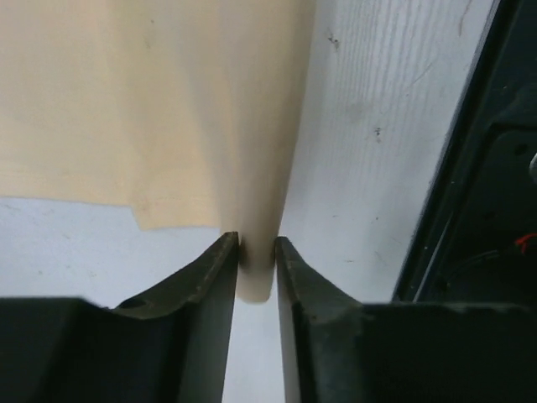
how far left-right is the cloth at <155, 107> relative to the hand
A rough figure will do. left by 0.06 m
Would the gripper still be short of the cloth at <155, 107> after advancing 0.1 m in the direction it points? no
